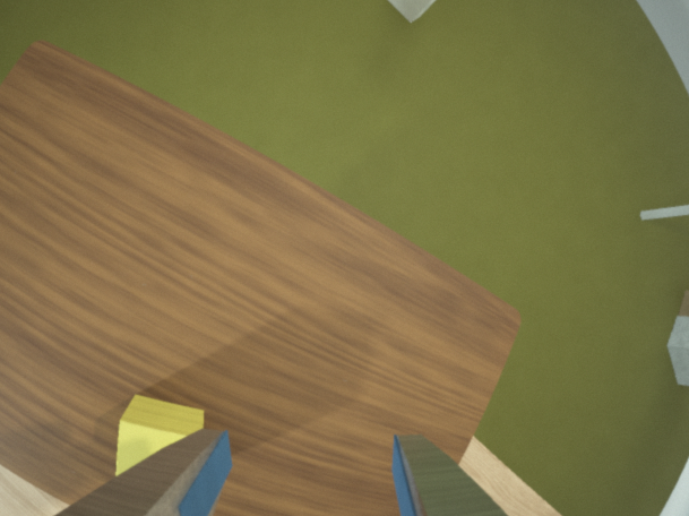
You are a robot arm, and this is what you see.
- how much further is point (394, 413) than point (49, 137) from the cam
Measure in centimetres. Round it. Just the number.
= 9
- the camera and the block at (153, 429) less than 10 cm apart? Yes or no?
= No
- Depth of point (525, 222) from the viewer, in centimetres? Round it. Just the number.
= 147
- Please report the distance between the lens and point (562, 123). Measure in centimetres. Round it. Just the number.
= 161
- Check the photo: how much farther is point (418, 168) than point (36, 125), in centimetres? Round it. Just the number.
= 108
- Determine whether point (617, 130) is positioned at a distance of less than 100 cm from the camera. Yes or no?
= No
- How far apart are point (617, 130) and the block at (153, 429) in real space, point to point, in centimetres? Round it. Just the number.
= 260
